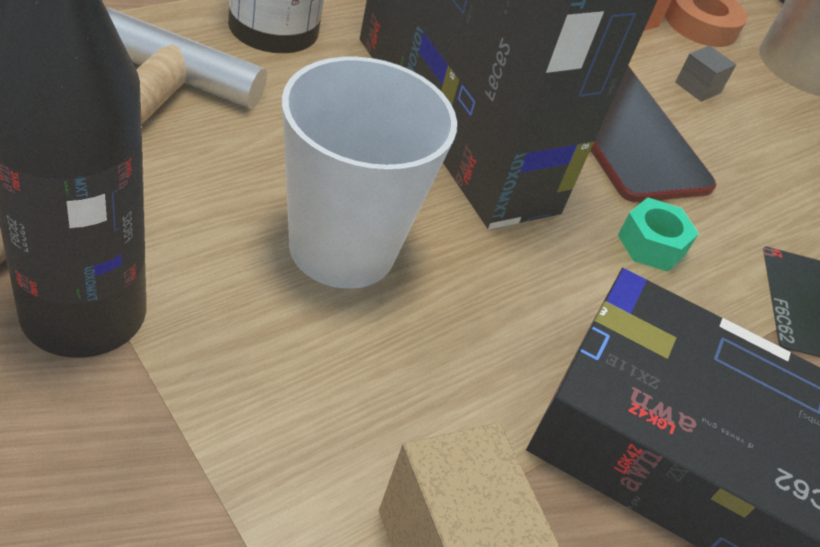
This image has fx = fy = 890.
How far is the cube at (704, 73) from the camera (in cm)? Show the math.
Real size ≈ 3.7 cm
Edge pixels: (691, 94), (719, 52)
Size in pixels = √((719 - 691)² + (94 - 52)²) = 50 px
Depth = focal length × real size / size in pixels = 890 × 3.7 / 50 = 65.9 cm
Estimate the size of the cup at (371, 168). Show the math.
Real size ≈ 11.8 cm
Edge pixels: (366, 58), (377, 280)
Size in pixels = √((377 - 366)² + (280 - 58)²) = 222 px
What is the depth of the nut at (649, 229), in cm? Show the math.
Real size ≈ 4.2 cm
Edge pixels: (627, 216), (687, 252)
Size in pixels = √((687 - 627)² + (252 - 216)²) = 70 px
Depth = focal length × real size / size in pixels = 890 × 4.2 / 70 = 53.4 cm
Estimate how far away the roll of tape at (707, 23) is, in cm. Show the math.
Real size ≈ 6.1 cm
Edge pixels: (669, 23), (745, 23)
Size in pixels = 745 - 669 = 76 px
Depth = focal length × real size / size in pixels = 890 × 6.1 / 76 = 71.4 cm
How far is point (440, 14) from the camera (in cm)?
53.7
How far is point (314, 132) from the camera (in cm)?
47.3
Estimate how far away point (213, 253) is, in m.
0.48
